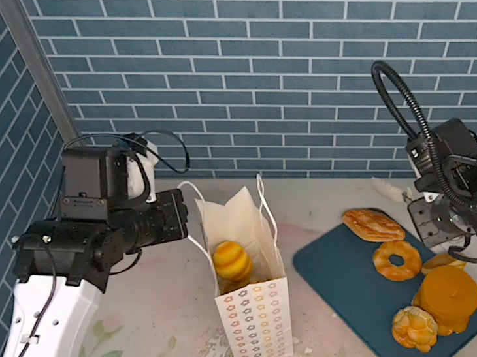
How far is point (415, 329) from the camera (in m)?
0.897
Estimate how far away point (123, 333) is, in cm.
97.3
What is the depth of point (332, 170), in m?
1.270
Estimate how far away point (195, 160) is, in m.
1.243
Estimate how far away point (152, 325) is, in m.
0.980
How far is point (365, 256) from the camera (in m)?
1.068
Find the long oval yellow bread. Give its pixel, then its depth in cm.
(232, 265), 89.7 cm
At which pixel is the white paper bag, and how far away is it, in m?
(250, 287), 0.729 m
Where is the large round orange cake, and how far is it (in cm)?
(451, 294), 92.3 cm
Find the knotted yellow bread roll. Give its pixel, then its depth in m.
(414, 327), 0.893 m
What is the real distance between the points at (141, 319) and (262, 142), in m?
0.505
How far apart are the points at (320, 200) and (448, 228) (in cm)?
56.6
